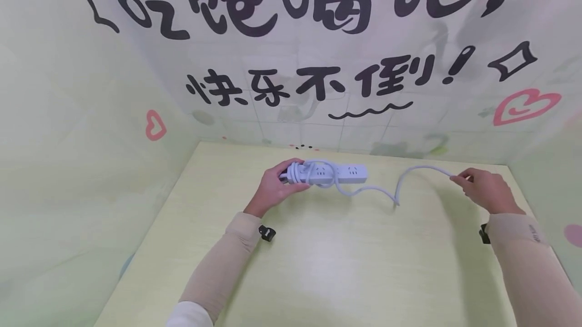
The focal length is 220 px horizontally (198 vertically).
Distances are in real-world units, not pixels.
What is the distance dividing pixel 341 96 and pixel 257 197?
32.3 cm

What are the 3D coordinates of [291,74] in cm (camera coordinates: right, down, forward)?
(-1.8, -21.5, 48.4)

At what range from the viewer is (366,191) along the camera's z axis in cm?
62.9

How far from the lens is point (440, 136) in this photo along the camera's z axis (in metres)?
0.602

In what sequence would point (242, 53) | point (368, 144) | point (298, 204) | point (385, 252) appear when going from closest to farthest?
point (242, 53) → point (385, 252) → point (298, 204) → point (368, 144)

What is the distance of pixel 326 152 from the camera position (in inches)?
28.69

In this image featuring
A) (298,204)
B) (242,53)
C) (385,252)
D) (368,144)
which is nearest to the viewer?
(242,53)

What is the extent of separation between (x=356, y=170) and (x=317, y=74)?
0.814 feet

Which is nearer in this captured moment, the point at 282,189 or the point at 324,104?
the point at 282,189

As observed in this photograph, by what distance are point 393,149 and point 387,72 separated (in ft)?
0.972

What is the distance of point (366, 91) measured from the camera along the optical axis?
0.499 metres

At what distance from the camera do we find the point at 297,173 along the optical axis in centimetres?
47.5

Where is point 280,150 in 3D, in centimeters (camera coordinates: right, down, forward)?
(-6.4, -4.4, 75.0)

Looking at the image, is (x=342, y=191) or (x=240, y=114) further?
(x=240, y=114)

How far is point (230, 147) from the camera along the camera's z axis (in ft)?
2.427

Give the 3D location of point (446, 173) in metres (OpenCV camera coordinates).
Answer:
(0.382, 0.033, 0.565)

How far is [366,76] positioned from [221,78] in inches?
12.86

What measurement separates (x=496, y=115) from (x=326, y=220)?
1.634 feet

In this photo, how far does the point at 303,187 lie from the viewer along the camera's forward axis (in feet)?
1.534

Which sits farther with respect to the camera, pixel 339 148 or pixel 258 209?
pixel 339 148

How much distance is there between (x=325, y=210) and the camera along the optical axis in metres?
0.595

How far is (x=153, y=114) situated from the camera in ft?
1.716

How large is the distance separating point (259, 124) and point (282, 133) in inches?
2.96
